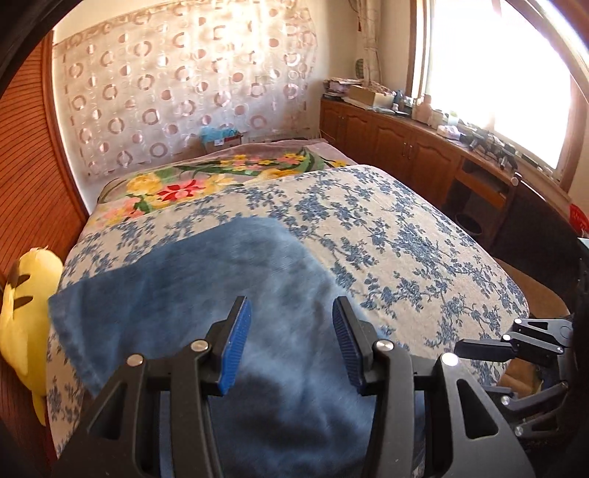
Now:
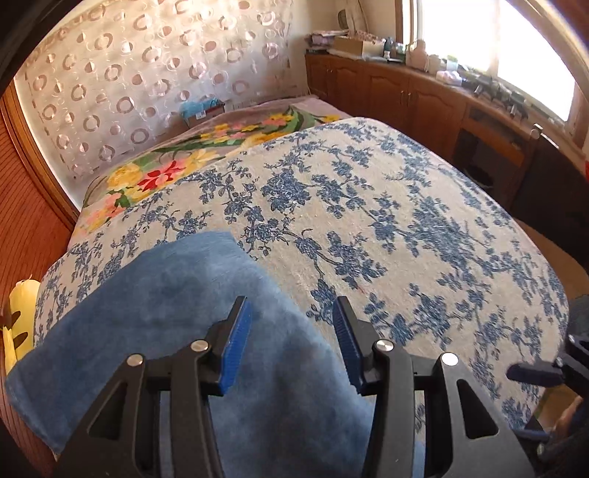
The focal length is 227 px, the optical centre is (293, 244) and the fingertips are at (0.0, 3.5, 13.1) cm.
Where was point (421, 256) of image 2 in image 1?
[402, 257]
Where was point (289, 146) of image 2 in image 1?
[314, 180]
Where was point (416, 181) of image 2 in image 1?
[403, 213]
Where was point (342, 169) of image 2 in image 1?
[351, 201]
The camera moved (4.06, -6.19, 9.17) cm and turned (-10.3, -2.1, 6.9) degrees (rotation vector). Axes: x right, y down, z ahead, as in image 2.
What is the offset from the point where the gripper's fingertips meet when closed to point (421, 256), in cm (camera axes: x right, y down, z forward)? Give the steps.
Same point in image 1: (402, 257)
Lens distortion: significant, but it mostly cancels in the depth
Corrected for the turn = (402, 257) rotated by (10.3, 2.1, -6.9) degrees = (412, 202)
Shift in y = 202 − 256 = -54 px
Pixels from centre = 202 − 244 = -42 px
Depth = (focal length × move down − pixels from centre × move ahead) / shift = (227 × (-6.19) − (-42) × 9.17) / (-54) = (-1405.13 − (-385.14)) / (-54) = -1019.99 / (-54) = 18.9 cm
Right of the camera ≈ 12.1 cm
Down from the camera ≈ 1.1 cm
From the fingertips = (right, down, depth) − fingertips = (12.1, 1.1, 18.9) − (0.0, 3.5, 13.1) = (12.1, -2.4, 5.8) cm
Between the fingers? no
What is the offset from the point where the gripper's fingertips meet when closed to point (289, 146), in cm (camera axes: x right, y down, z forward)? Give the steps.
Same point in image 1: (314, 180)
Lens distortion: small
Corrected for the turn = (314, 180) rotated by (10.3, 2.1, -6.9) degrees = (313, 130)
Shift in x = 313 − 289 = 24 px
Pixels from centre = 313 − 293 = 20 px
Depth = (focal length × move right − pixels from centre × move ahead) / shift = (227 × 4.06 − 20 × 9.17) / 24 = (921.62 − 183.4) / 24 = 738.22 / 24 = 30.8 cm
Right of the camera ≈ -0.5 cm
Down from the camera ≈ -14.3 cm
From the fingertips = (right, down, depth) − fingertips = (-0.5, -14.3, 30.8) − (0.0, 3.5, 13.1) = (-0.5, -17.8, 17.7) cm
Between the fingers? no
